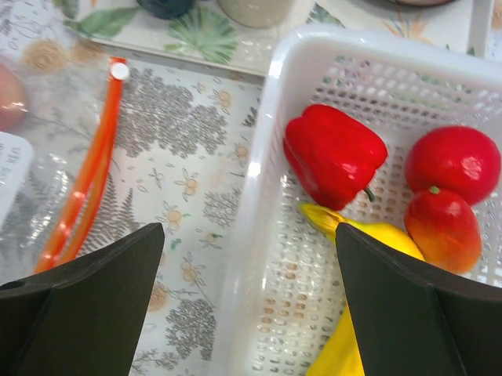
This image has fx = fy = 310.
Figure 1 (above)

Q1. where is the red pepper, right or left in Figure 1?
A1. right

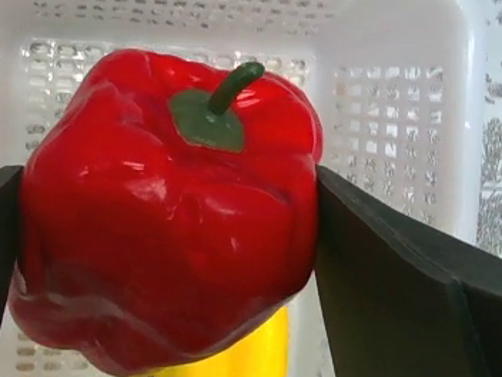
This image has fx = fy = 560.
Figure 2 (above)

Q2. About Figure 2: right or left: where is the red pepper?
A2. left

